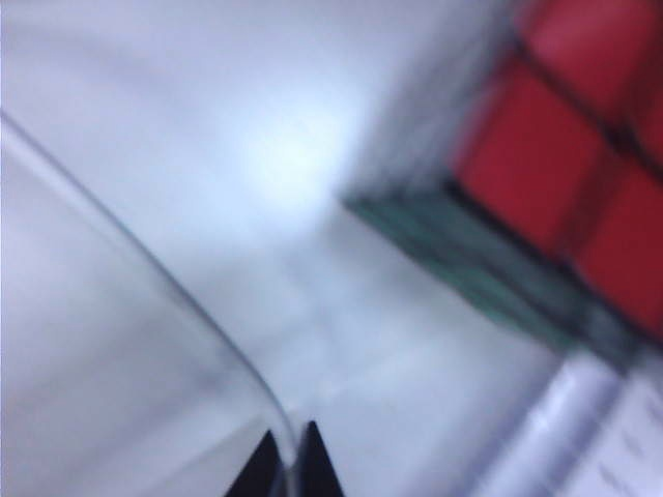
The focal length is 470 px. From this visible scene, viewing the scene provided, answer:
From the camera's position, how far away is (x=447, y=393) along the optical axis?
0.403 feet

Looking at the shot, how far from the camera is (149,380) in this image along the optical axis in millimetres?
110

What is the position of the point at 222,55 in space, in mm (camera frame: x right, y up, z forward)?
(-27, 45, 112)

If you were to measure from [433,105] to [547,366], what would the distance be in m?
0.076

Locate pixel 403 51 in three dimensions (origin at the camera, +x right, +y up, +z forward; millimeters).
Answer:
(17, 50, 121)

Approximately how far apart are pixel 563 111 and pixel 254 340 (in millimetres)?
81

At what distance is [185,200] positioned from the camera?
0.110 meters

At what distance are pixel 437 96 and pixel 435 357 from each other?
6.7 cm

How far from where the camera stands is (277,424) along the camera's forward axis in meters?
0.117

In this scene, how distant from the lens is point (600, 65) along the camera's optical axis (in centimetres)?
6.9

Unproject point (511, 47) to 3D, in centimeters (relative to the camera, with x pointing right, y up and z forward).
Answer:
(2.5, 2.9, 6.9)

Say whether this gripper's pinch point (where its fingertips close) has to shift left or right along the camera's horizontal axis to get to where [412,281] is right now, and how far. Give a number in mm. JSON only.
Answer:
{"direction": "right", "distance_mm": 28}

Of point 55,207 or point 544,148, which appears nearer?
point 544,148

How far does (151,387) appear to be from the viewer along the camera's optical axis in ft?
0.362

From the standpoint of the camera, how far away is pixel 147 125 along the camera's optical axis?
10.8 cm

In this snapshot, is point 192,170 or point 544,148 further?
point 192,170

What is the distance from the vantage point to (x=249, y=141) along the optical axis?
0.370 feet

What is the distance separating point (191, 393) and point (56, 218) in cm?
5.1

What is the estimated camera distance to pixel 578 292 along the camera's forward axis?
0.230 ft

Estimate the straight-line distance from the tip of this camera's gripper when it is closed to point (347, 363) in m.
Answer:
0.026

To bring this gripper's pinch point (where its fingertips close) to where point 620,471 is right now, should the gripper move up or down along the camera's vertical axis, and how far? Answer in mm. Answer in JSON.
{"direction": "down", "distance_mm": 22}

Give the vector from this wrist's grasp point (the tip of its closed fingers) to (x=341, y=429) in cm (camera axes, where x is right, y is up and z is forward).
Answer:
(1.0, -0.8, 2.2)

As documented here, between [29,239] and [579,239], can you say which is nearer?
[579,239]

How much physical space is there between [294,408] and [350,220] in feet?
0.158
